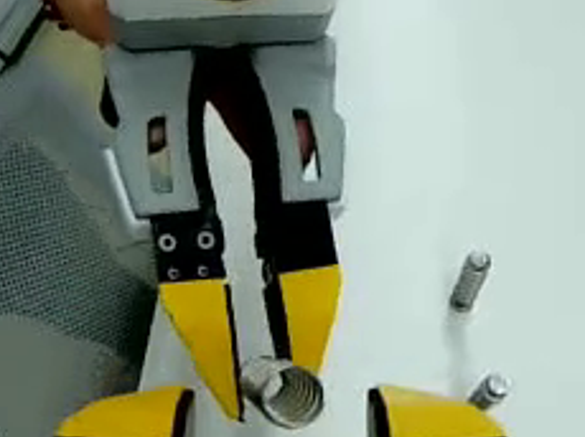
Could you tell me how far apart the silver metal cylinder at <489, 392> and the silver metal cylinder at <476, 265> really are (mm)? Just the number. 78
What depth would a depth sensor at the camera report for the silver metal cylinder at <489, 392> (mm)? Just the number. 245
